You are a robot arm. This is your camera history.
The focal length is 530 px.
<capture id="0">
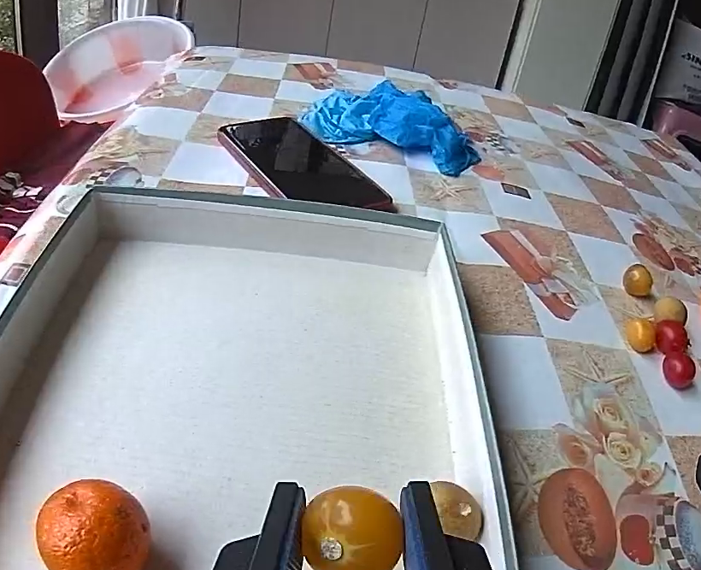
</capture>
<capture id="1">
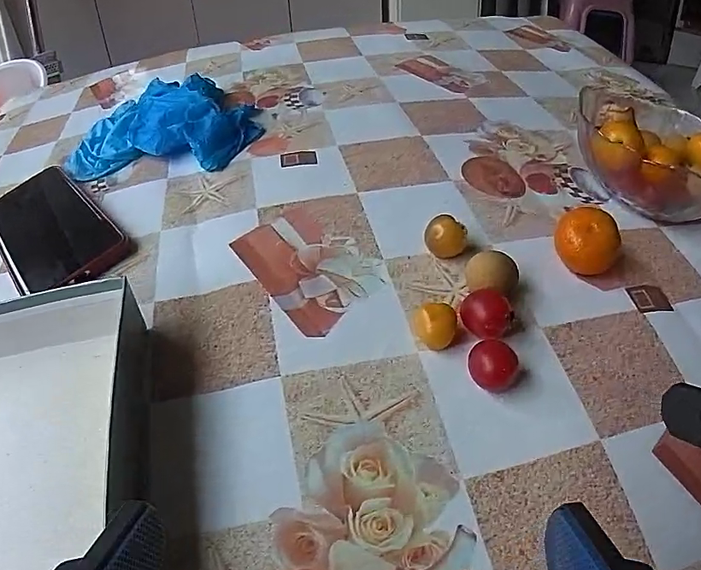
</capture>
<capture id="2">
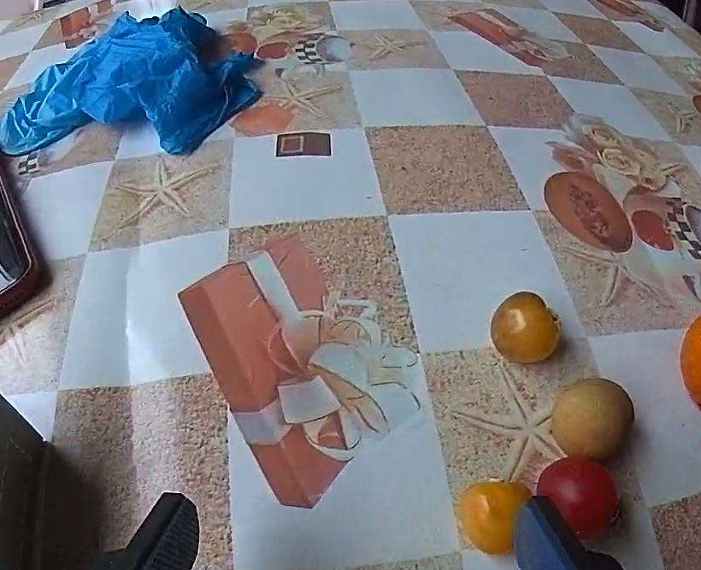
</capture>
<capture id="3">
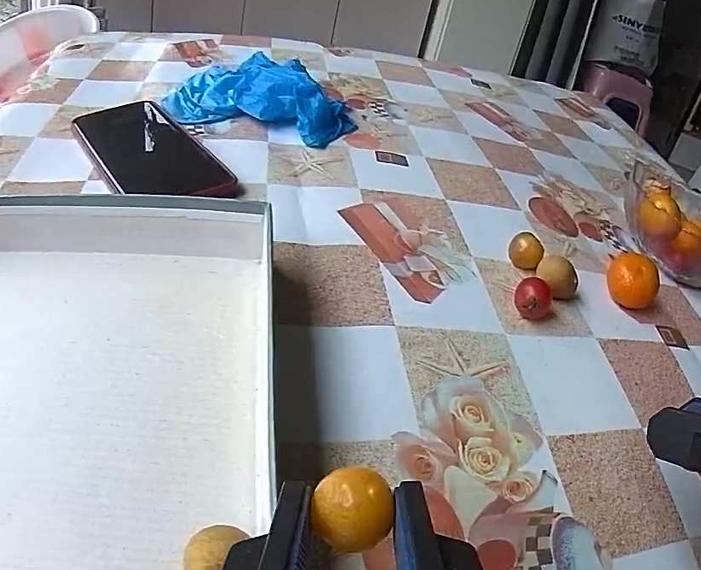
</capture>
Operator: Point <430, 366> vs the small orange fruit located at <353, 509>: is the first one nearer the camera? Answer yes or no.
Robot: no
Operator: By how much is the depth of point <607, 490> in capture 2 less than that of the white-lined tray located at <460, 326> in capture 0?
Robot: 11.8 cm
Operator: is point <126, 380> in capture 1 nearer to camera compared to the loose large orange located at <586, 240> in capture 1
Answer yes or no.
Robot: yes
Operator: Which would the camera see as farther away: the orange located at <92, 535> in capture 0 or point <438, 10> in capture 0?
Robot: point <438, 10> in capture 0
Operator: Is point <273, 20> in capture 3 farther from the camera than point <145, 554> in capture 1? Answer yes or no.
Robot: yes
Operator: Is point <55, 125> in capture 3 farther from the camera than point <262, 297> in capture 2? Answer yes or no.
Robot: yes
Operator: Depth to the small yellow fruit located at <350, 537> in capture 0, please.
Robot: approximately 10.0 cm
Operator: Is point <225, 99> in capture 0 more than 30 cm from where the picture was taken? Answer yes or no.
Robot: yes
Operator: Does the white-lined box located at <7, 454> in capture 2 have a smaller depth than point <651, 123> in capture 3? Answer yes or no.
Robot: yes
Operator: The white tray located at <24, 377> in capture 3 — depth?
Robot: approximately 19.6 cm
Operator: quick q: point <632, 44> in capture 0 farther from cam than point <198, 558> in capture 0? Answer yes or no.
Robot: yes
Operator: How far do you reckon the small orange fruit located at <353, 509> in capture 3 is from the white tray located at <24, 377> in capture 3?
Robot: approximately 16.9 cm
